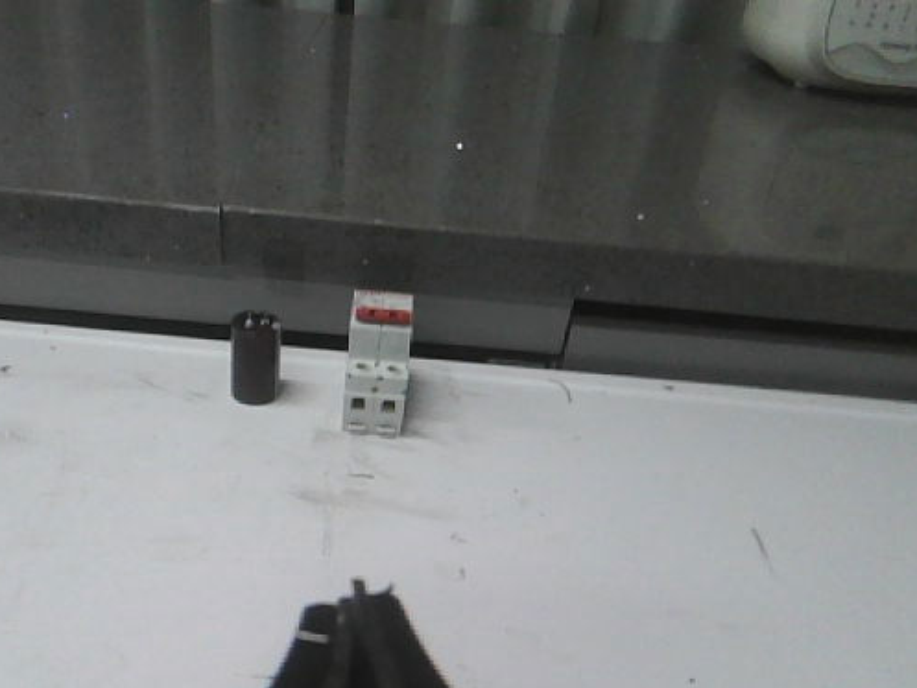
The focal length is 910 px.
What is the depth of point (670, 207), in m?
0.599
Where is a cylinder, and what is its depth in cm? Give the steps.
Location: (253, 327)
Opposite edges: (255, 312), (255, 404)
Apparent size = 404 - 312 = 92 px
True size ≈ 5.6 cm
Distance = focal length · true size / apparent size = 910 · 5.6 / 92 = 55.4 cm
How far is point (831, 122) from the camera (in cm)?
79.6
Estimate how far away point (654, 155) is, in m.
0.690
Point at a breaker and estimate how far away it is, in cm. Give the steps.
Location: (384, 314)
Opposite edges: (372, 433), (385, 291)
Apparent size = √((385 - 372)² + (433 - 291)²) = 143 px
True size ≈ 8.3 cm
Distance = focal length · true size / apparent size = 910 · 8.3 / 143 = 52.8 cm
